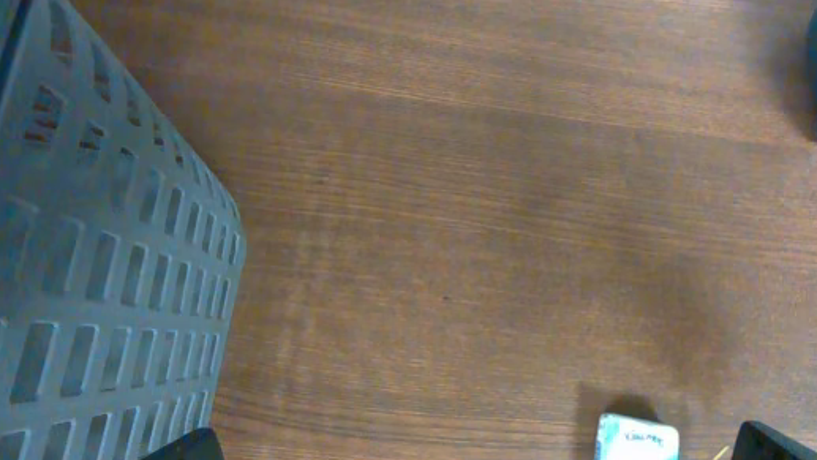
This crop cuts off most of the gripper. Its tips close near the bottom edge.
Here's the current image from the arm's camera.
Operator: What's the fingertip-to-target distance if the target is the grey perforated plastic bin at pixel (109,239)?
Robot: Approx. 0.202 meters.
